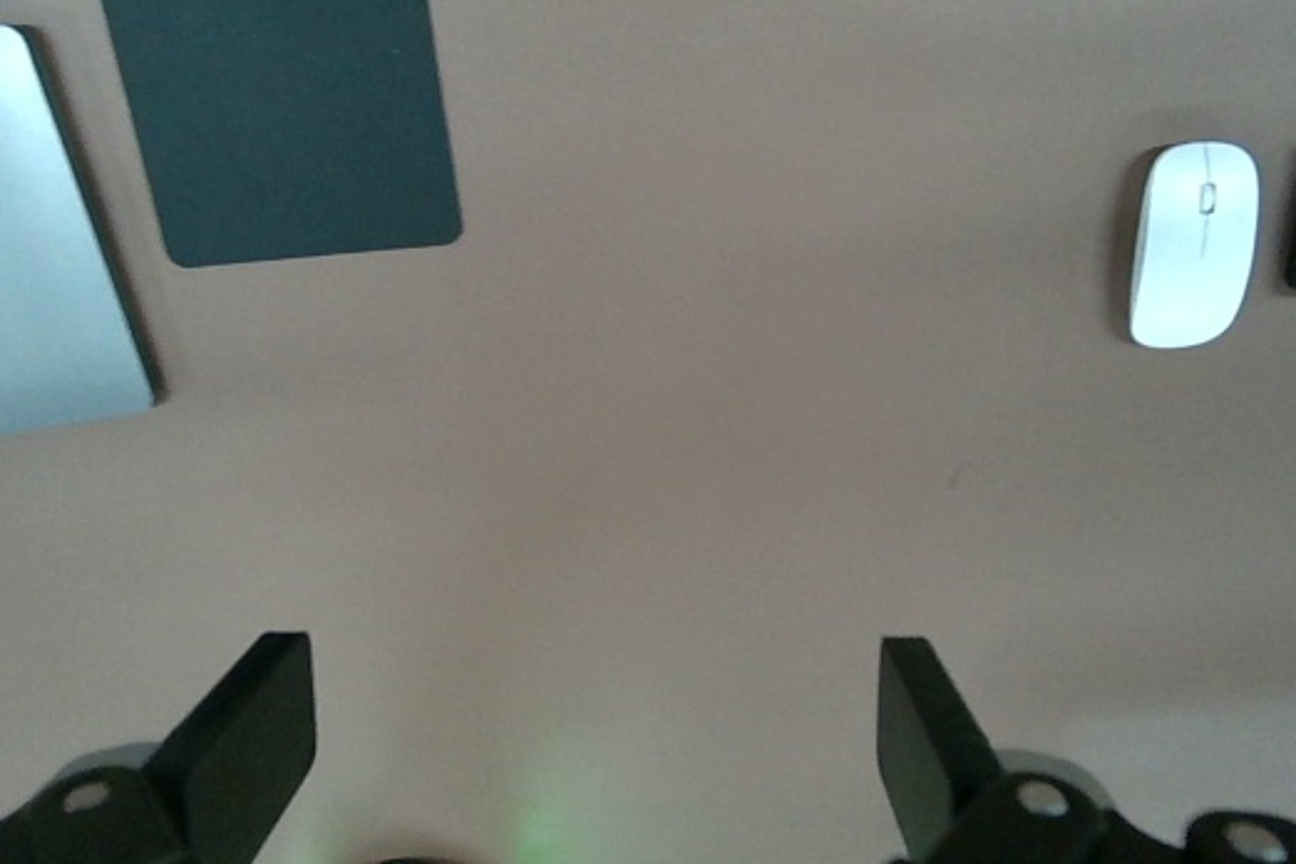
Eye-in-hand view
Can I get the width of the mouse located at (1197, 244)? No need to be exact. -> 6 cm
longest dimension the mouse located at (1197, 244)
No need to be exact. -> 11 cm
